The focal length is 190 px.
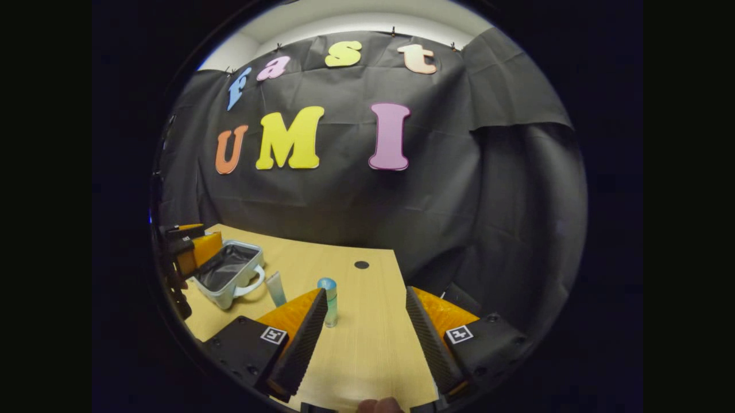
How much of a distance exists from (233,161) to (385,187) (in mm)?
823

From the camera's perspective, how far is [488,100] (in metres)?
0.548

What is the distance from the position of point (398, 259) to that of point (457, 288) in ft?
1.172

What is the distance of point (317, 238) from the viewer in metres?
0.760

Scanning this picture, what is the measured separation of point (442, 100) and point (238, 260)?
3.661 feet

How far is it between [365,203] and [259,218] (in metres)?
0.526

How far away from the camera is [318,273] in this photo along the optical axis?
1.702 feet

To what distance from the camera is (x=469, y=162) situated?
0.661m

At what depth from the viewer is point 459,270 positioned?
751 millimetres

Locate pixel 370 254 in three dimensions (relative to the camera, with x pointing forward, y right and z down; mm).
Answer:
(670, 9, 194)

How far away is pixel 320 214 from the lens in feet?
2.400

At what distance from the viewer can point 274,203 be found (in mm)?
748

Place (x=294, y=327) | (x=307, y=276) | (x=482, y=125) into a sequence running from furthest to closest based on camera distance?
(x=482, y=125)
(x=307, y=276)
(x=294, y=327)

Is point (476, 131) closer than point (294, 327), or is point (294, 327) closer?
point (294, 327)

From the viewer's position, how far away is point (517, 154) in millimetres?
495

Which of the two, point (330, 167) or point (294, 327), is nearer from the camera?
point (294, 327)

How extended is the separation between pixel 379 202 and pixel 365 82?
630 millimetres

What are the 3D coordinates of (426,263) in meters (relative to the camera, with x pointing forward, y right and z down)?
(0.741, 0.261, 0.269)

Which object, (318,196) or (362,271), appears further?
(318,196)

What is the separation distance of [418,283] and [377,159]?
0.649 meters

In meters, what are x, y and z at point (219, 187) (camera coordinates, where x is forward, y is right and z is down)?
(0.780, -0.852, -0.143)

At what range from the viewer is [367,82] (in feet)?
2.061

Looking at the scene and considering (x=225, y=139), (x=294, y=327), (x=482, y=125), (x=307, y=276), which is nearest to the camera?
(x=294, y=327)
